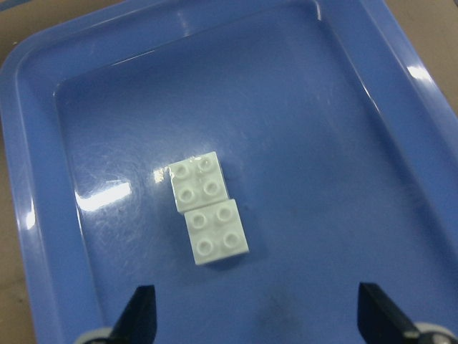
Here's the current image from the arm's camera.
Question: What gripper opening do I need for the block @ x=215, y=229?
Answer: 1.2 inches.

Question: Could you estimate how far the block @ x=215, y=229 is from the camera?
Answer: 7.7 inches.

